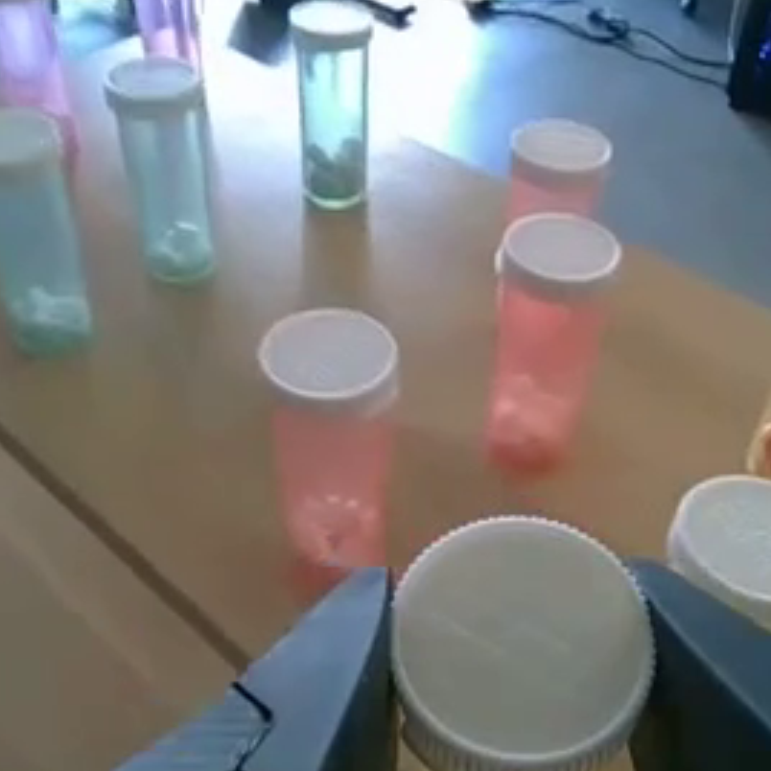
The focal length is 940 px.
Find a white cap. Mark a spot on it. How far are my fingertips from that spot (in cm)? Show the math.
Where the fingertips would meet: at (518, 599), depth ≈ 10.9 cm
White cap: at (522, 651), depth ≈ 8.9 cm
Forward = object depth - fingertip depth = 8.9 - 10.9 = -2.0 cm
Right of the fingertips ≈ -0.2 cm
Down from the fingertips ≈ 0.1 cm
Distance = sqrt(forward^2 + right^2 + down^2) = sqrt((-2.0)^2 + (-0.2)^2 + 0.1^2) = 2.0 cm
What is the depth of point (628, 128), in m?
2.54
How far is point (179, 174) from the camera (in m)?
0.27
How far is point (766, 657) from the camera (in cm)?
7.9
